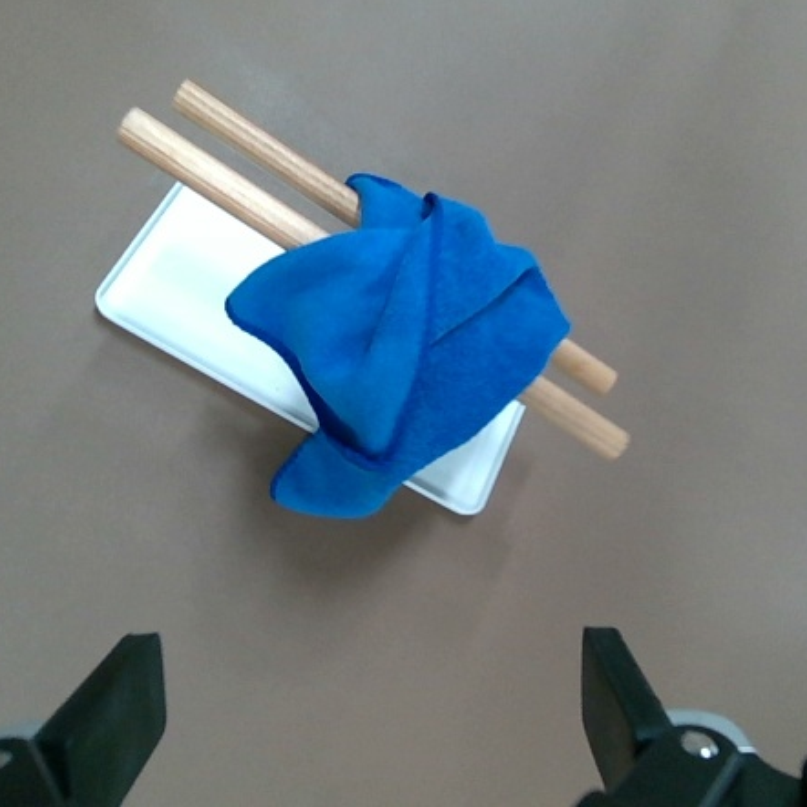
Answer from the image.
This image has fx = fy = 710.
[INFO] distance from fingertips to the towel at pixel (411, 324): 12.1 centimeters
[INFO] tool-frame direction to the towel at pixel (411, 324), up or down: up
